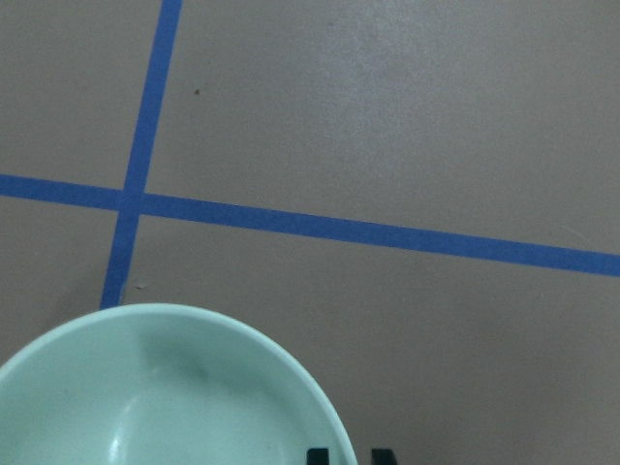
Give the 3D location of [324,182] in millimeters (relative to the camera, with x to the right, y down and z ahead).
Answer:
(6, -23, 210)

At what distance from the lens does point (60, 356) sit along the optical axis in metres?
0.153

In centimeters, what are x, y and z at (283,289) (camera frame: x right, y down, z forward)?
(-1.2, 2.7, 20.3)

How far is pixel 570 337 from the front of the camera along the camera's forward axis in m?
0.202

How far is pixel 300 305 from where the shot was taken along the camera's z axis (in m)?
0.203

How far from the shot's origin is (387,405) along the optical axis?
7.78 inches

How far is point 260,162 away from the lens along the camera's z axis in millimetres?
211

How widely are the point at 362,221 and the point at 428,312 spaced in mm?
51

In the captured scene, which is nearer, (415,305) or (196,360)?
(196,360)

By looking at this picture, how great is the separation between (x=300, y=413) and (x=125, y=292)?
0.315ft

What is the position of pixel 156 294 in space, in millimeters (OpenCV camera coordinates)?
(-70, 29, 203)

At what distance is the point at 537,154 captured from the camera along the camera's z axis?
0.698 ft

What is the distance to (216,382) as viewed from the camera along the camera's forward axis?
185 millimetres

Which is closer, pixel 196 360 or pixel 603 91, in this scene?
pixel 196 360

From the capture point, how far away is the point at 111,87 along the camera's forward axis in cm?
21.5

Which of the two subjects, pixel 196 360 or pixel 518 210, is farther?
pixel 518 210

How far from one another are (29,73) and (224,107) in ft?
0.315

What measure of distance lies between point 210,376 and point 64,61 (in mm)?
165

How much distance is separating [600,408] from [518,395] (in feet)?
0.121

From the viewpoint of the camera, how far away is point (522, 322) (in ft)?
0.665

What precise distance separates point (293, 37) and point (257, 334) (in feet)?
0.479
